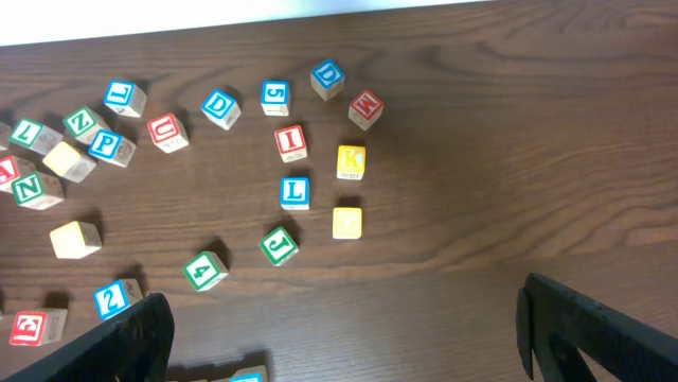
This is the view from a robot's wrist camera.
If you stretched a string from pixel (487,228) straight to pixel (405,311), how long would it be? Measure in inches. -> 5.4 inches.
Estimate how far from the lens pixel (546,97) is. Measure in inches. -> 17.5 inches.
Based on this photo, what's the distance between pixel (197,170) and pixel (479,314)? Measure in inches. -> 14.2 inches.
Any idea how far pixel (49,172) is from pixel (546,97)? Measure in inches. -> 24.5 inches.
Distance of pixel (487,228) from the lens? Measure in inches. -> 15.8 inches.
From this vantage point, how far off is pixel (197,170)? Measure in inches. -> 16.0 inches.
